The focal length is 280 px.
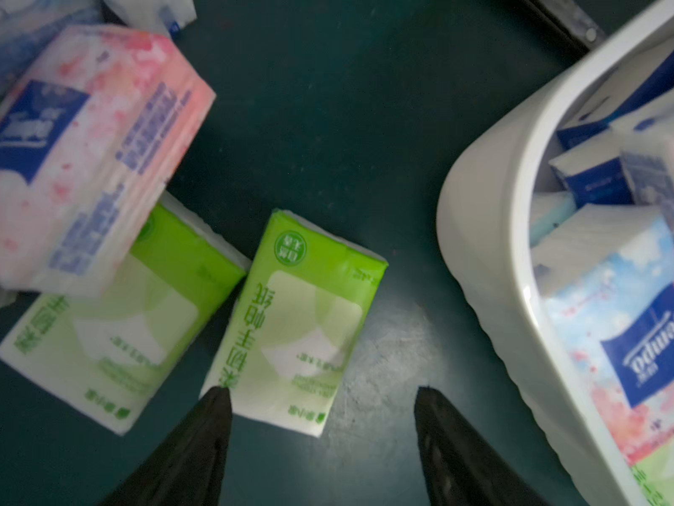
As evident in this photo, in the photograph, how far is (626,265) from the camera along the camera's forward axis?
0.295 ft

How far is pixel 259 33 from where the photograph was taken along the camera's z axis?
0.392 feet

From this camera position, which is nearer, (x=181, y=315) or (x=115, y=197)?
(x=115, y=197)

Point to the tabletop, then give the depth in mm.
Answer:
[319, 110], 127 mm

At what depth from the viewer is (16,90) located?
0.262 feet

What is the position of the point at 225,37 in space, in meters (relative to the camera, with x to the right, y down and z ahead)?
(-0.048, -0.086, 0.117)

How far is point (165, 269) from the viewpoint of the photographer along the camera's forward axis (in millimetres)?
101

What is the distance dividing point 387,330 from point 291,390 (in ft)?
0.185

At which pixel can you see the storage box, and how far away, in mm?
(489, 270), 91 mm

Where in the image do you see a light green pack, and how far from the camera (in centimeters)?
(300, 323), 11.1 centimeters

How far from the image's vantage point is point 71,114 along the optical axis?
74 mm

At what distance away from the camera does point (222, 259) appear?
10.6 centimetres

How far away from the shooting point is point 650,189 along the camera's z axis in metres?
0.088

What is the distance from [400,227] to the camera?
0.462 ft

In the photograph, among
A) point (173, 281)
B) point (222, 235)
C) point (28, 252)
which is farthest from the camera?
point (222, 235)

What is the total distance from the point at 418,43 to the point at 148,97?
118 millimetres

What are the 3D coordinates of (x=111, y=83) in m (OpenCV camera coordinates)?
(-0.063, -0.044, 0.075)

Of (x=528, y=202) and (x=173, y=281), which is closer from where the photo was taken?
(x=528, y=202)

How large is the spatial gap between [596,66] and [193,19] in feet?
0.466

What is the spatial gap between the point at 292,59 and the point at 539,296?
0.126 metres
